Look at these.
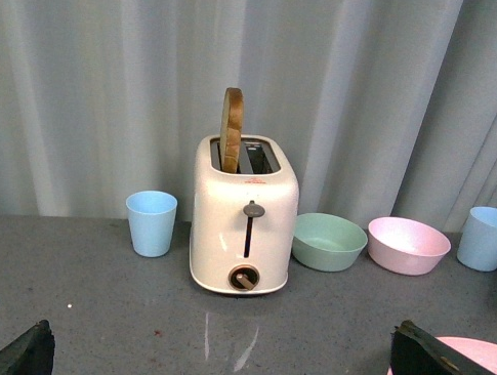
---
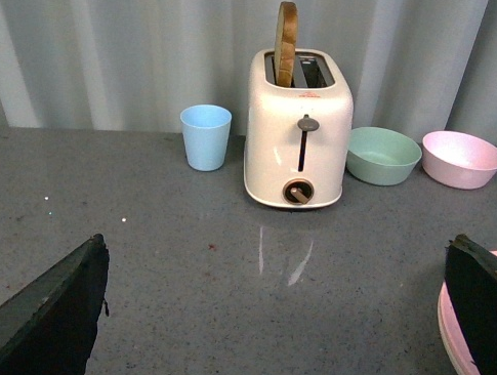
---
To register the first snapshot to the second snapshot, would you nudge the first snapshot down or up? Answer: up
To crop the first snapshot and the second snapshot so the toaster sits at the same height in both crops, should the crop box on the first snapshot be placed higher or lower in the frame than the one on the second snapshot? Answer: lower
